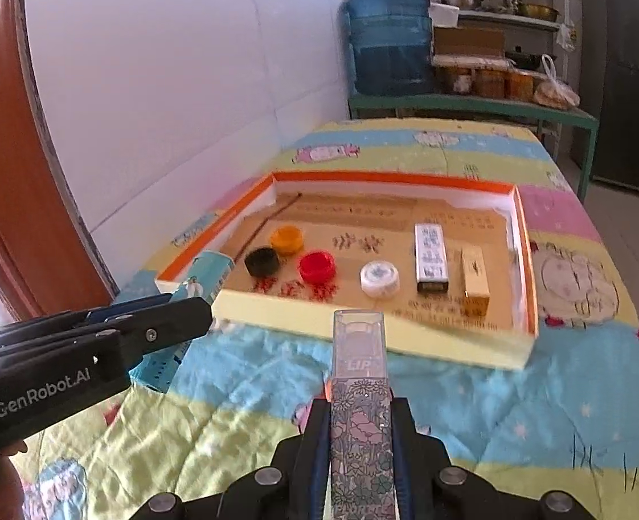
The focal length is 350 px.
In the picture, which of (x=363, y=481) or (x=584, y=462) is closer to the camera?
(x=363, y=481)

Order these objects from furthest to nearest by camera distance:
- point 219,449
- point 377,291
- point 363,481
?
point 377,291, point 219,449, point 363,481

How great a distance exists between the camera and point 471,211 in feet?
1.177

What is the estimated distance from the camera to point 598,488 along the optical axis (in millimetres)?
112

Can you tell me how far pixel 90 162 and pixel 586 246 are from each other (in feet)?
1.721

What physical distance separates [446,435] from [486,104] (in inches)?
41.39

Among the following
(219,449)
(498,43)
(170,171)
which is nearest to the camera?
(219,449)

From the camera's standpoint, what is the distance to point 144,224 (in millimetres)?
387

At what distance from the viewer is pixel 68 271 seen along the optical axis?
29.0 centimetres

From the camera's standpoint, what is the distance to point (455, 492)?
2.38 inches

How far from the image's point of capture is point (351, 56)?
104.2 centimetres

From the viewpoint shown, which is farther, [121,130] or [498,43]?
[498,43]

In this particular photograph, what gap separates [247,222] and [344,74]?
0.843 metres

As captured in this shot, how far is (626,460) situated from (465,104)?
1.064m

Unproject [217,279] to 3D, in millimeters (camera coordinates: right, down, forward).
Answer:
(-56, 9, 186)

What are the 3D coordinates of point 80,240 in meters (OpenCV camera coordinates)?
(-0.249, -0.031, 0.302)

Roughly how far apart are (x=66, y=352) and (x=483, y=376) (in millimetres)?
216

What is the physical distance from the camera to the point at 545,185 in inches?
16.17

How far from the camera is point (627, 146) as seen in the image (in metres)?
1.374

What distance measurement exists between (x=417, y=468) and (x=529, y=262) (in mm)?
210

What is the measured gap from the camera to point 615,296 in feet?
0.730

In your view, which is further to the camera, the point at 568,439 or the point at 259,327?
the point at 259,327

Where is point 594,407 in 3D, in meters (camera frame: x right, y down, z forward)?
(0.172, 0.086, 0.154)
